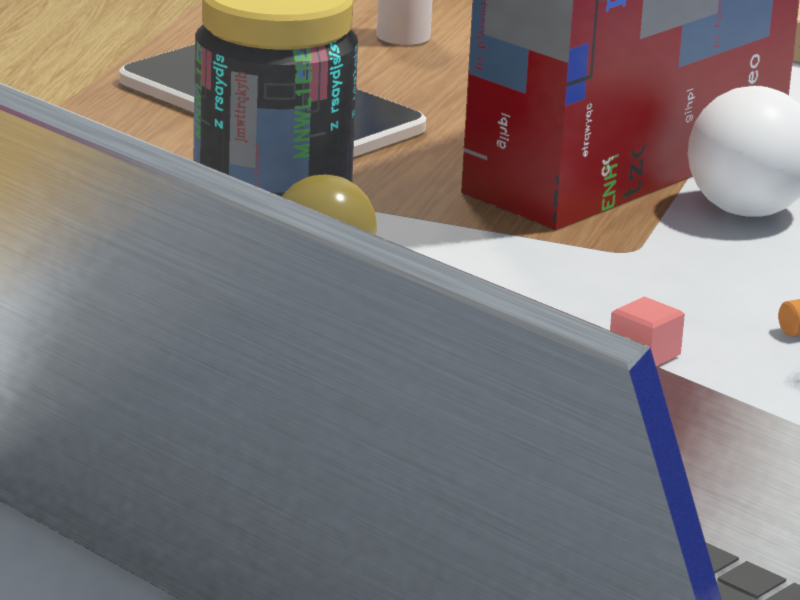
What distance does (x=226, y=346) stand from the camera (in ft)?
2.405

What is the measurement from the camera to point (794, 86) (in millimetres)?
1369

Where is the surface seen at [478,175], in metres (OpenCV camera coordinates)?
(0.034, -0.054, 1.208)

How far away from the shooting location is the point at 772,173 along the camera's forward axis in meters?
1.179

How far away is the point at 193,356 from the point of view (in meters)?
0.752

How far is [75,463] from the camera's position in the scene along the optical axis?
873mm

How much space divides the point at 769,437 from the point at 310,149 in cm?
26.1

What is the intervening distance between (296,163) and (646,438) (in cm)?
55.5

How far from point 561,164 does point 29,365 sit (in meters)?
0.387

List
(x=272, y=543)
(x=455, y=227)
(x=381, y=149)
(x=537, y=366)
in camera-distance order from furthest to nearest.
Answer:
1. (x=381, y=149)
2. (x=455, y=227)
3. (x=272, y=543)
4. (x=537, y=366)

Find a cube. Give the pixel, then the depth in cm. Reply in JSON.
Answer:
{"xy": [651, 326], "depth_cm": 105.6}

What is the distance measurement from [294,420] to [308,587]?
3.64 inches

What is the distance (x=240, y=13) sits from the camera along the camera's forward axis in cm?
113.2

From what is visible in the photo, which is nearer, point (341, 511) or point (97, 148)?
point (97, 148)

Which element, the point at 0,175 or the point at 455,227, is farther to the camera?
the point at 455,227

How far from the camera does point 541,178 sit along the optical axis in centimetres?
118.3

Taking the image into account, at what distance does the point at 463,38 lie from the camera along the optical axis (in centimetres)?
141.2

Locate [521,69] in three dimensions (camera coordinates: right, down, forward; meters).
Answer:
(0.052, -0.098, 1.174)
